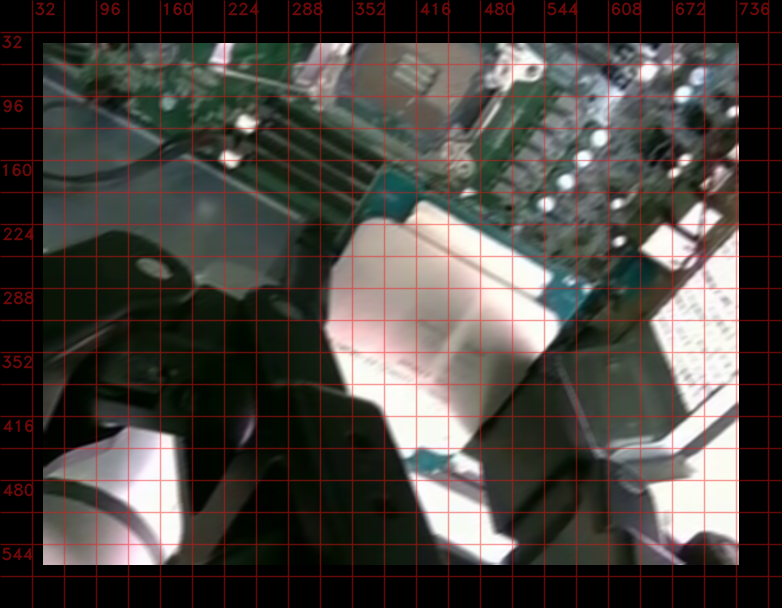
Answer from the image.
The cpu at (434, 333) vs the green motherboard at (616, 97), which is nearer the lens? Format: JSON {"answer": "cpu"}
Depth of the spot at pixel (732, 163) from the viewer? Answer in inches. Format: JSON {"answer_in": 14.5}
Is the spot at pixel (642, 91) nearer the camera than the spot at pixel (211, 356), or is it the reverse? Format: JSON {"answer": "spot at pixel (211, 356)"}
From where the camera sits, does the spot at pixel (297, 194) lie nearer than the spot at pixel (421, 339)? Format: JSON {"answer": false}
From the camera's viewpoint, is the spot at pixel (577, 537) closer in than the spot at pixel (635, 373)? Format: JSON {"answer": true}
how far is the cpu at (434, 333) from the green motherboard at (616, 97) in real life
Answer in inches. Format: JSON {"answer_in": 10.3}
